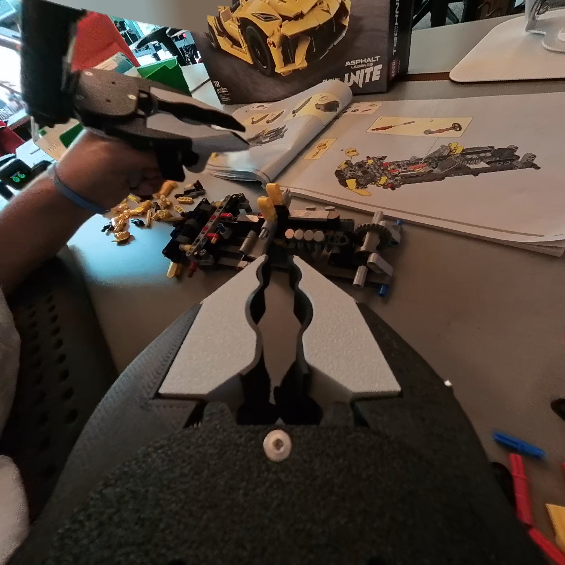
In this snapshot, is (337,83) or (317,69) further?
(317,69)

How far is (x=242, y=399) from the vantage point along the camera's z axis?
0.239 ft

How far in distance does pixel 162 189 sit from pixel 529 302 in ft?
1.47

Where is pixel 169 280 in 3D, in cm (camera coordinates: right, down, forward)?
(-12.4, -0.2, 26.0)

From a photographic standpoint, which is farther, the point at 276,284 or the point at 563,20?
the point at 563,20

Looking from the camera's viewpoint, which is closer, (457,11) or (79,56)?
(79,56)

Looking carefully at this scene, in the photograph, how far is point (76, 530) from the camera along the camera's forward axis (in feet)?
0.13

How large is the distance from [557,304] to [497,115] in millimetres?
209

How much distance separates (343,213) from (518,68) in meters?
0.27

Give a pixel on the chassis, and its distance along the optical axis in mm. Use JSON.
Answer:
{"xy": [275, 241], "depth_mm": 199}

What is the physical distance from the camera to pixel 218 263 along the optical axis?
23.8cm

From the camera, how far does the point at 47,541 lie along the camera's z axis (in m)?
0.04

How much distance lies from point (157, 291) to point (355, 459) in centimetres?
25.9

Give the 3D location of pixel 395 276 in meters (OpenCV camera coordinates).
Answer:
(0.085, -0.004, 0.177)

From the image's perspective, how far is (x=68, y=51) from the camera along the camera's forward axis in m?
0.18

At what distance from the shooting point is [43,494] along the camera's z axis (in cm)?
15.0

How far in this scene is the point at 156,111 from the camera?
0.25 m

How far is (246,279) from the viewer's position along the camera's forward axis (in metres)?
0.11
